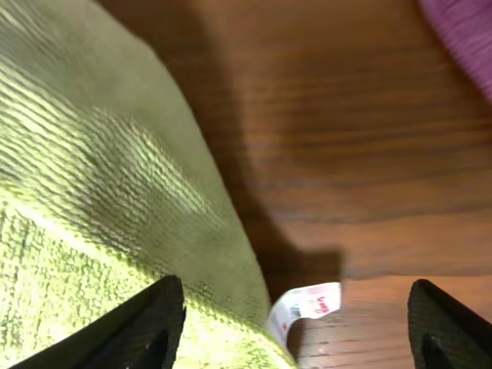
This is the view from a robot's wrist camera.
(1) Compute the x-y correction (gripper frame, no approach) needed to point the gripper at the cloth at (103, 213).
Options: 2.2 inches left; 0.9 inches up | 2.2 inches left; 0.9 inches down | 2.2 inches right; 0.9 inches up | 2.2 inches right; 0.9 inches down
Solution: 2.2 inches left; 0.9 inches up
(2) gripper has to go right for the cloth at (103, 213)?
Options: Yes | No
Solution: No
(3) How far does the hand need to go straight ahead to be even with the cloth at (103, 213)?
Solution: 0.5 inches
